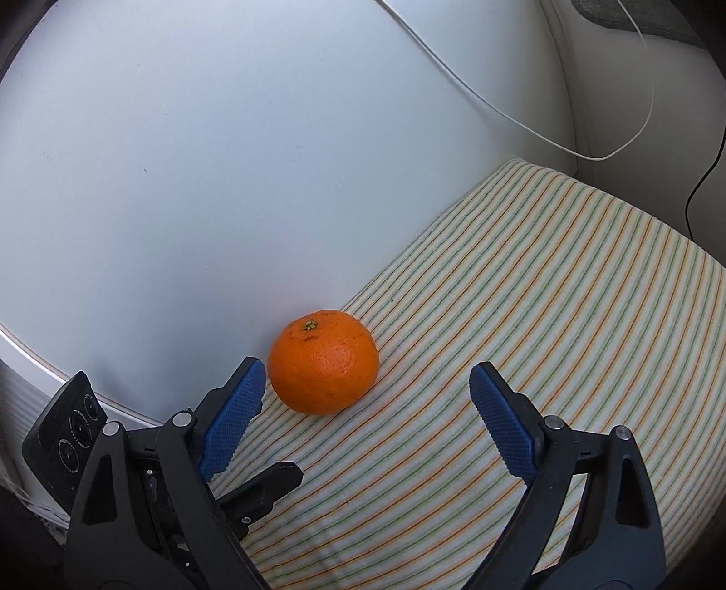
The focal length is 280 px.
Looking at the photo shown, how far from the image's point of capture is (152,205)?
152mm

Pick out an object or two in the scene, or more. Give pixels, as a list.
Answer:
- white cable [517,122]

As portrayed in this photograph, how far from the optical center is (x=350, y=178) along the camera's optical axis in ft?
0.708

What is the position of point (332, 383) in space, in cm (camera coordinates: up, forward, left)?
(-6.5, 18.2, 2.2)

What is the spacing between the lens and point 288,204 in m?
0.205

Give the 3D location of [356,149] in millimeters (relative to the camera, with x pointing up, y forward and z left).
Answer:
(109, 204, 6)

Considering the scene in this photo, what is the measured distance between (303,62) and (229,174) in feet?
0.321

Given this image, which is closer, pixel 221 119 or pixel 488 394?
pixel 488 394

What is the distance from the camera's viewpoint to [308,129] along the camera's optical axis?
17.9 cm

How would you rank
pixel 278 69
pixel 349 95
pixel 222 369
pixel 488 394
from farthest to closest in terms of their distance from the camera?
pixel 222 369 > pixel 349 95 > pixel 278 69 > pixel 488 394

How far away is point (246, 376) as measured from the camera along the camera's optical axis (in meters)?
0.093

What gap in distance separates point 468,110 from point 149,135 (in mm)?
275

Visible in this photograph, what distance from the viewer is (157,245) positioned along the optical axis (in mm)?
168

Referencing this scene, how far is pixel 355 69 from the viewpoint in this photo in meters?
0.165

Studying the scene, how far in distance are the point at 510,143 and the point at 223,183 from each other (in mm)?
302

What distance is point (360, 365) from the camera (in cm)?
18.9

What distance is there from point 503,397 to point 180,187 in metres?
0.221
